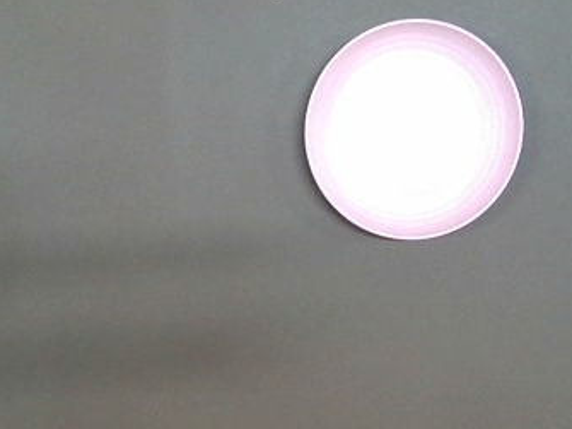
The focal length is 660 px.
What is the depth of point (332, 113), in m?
0.606
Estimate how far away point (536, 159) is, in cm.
62.1
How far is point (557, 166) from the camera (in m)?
0.621
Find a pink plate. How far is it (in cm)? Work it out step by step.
Pixel: (414, 129)
Opposite edges: (414, 19), (414, 240)
Apparent size = 240 - 19 = 221 px
True size ≈ 19.9 cm
Distance = focal length × true size / apparent size = 660 × 19.9 / 221 = 59.4 cm
